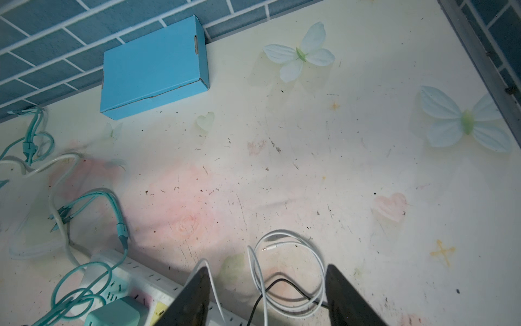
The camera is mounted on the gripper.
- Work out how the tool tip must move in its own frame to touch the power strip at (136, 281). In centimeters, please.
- 17.1 cm to the left / 14.6 cm down / 9.2 cm forward
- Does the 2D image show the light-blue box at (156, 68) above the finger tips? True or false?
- true
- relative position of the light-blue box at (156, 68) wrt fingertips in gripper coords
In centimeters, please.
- 19.3 cm to the left / 9.2 cm up / 30.1 cm forward
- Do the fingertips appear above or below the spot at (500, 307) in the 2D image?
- above
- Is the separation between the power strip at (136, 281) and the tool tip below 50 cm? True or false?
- true
